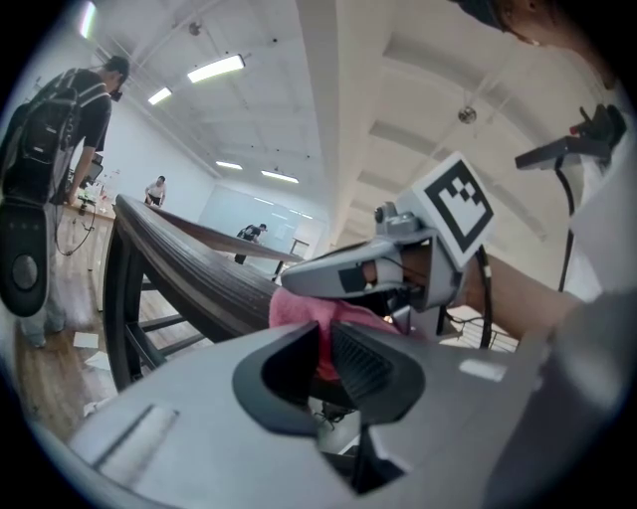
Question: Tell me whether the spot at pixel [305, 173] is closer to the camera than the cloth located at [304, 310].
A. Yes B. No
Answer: B

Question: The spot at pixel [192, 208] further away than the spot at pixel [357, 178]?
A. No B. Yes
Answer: B

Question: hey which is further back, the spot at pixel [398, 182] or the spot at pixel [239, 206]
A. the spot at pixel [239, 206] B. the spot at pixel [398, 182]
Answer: A

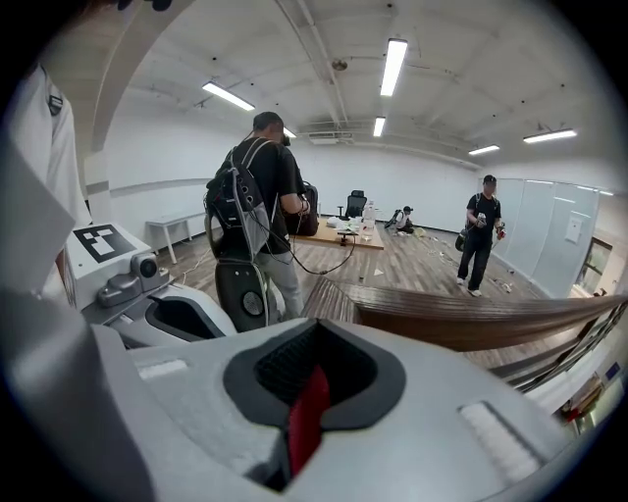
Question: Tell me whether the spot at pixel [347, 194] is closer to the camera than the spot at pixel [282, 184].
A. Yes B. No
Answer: B

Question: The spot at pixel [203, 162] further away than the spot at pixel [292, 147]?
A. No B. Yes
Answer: A

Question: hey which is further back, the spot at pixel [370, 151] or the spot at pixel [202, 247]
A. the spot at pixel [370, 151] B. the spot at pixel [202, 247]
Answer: A

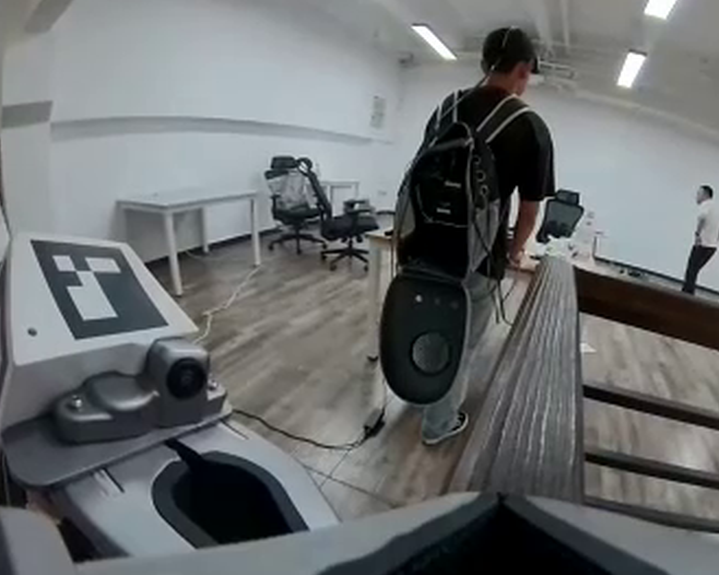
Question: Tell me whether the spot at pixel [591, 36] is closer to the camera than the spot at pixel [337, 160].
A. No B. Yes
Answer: B

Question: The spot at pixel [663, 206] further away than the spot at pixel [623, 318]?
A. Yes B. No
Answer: A

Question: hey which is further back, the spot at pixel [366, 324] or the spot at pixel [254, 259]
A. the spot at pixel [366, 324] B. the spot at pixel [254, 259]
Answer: B

